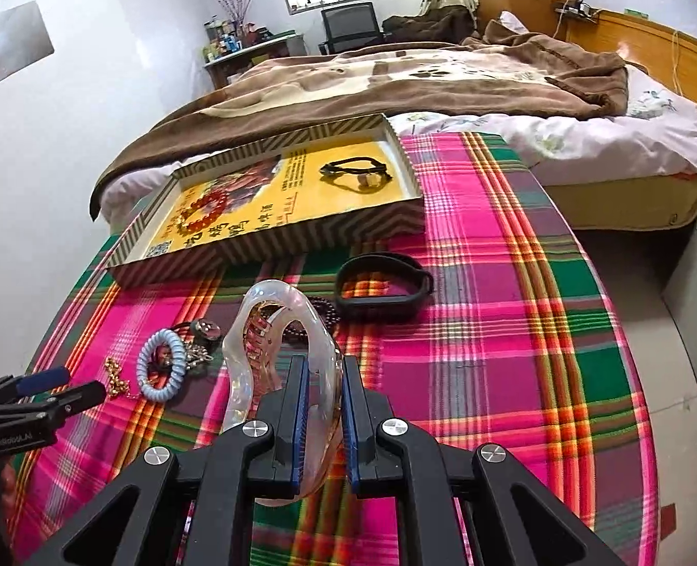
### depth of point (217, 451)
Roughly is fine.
0.06 m

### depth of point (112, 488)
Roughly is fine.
0.04 m

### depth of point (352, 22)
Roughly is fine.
1.93 m

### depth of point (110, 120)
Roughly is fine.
1.20 m

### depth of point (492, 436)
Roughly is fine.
0.14 m

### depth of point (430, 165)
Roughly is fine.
0.34 m

